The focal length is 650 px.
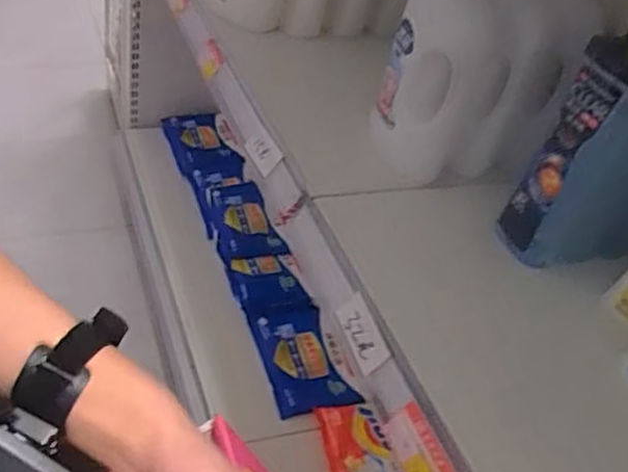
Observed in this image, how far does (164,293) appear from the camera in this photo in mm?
1311

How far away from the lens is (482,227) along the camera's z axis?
70.3 cm

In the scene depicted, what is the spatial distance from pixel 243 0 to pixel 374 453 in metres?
0.711

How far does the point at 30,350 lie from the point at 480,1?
0.541 m

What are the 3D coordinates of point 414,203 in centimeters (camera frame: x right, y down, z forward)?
(10.4, -3.5, 71.5)

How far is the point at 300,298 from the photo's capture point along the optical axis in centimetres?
121.3

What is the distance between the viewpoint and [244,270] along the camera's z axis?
1245 millimetres

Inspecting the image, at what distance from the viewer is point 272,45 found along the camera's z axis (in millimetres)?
979

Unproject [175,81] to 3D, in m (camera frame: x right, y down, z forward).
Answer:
(-0.329, -0.367, 1.516)

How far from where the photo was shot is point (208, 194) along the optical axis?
141.8cm

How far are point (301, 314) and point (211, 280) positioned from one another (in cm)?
20.3

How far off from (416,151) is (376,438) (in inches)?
20.86

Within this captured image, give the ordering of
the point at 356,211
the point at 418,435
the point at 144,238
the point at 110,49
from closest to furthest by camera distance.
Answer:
the point at 418,435 < the point at 356,211 < the point at 144,238 < the point at 110,49

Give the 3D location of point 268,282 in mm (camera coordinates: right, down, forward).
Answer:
(-89, 88, 1232)

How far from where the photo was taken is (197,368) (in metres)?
1.178

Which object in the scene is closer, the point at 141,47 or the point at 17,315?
the point at 17,315

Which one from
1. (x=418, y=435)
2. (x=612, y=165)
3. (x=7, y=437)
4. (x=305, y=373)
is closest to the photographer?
(x=7, y=437)

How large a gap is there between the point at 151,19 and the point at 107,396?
4.062 ft

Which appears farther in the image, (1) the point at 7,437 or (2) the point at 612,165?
(2) the point at 612,165

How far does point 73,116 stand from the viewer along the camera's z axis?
1.952 metres

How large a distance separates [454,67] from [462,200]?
0.445ft

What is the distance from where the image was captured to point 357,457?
3.343 feet

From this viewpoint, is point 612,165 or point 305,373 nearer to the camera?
point 612,165
